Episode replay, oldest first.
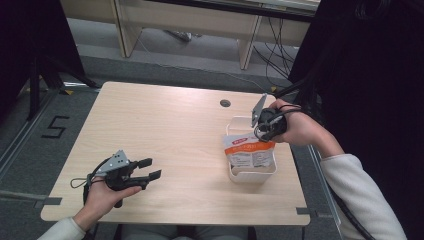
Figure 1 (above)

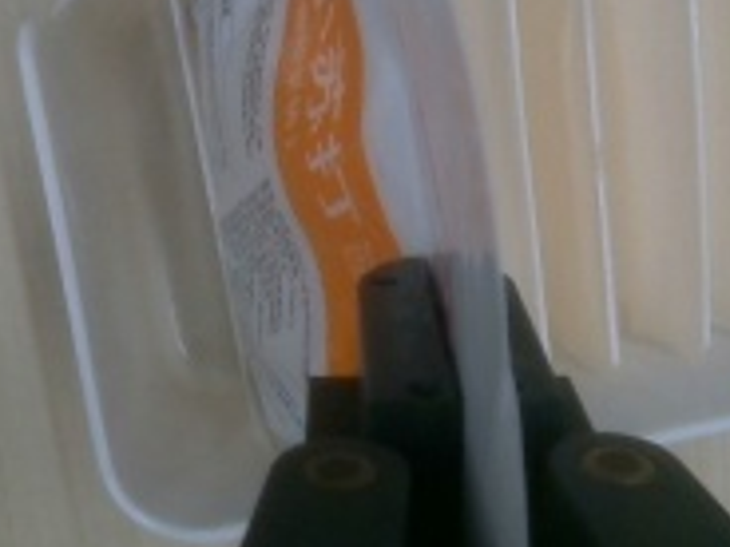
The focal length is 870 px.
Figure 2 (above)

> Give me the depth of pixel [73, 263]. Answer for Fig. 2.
19.2 cm
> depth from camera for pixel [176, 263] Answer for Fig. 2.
28.3 cm
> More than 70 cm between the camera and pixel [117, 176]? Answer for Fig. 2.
No
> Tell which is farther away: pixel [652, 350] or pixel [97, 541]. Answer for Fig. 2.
Pixel [97, 541]
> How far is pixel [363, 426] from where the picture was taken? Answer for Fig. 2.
8.3 cm
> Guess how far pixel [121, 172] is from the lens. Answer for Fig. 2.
27.4 cm
